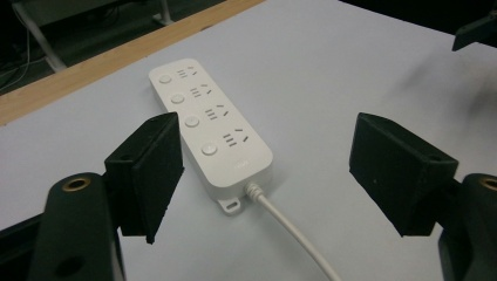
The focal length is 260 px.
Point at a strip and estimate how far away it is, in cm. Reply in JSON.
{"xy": [212, 130], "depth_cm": 26.4}
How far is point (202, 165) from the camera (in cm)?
23.7
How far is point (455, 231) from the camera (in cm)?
6.8
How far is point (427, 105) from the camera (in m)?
0.332
